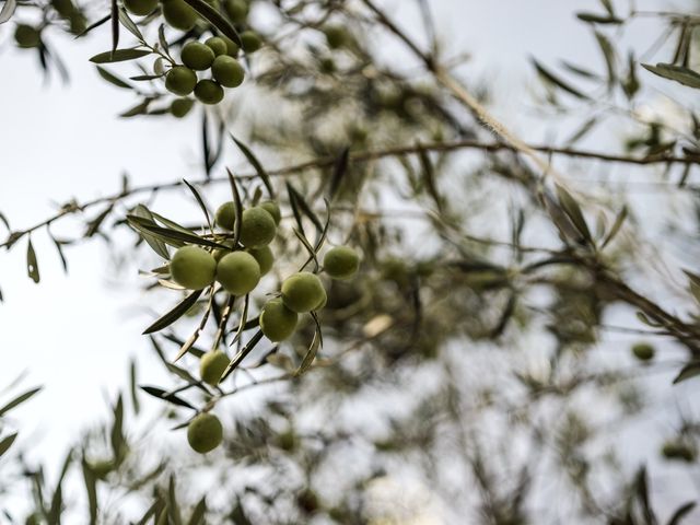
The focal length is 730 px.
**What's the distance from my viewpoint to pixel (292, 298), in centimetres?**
33.3 centimetres or so.

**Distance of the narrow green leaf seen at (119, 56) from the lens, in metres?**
Roughly 0.370 metres from the viewpoint.

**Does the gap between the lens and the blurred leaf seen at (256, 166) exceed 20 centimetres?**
yes

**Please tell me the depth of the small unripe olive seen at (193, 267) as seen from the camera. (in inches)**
12.5 inches or so.

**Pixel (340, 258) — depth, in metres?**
That's 0.375 metres.

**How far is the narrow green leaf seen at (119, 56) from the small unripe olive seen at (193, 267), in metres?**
About 0.128 metres apart.

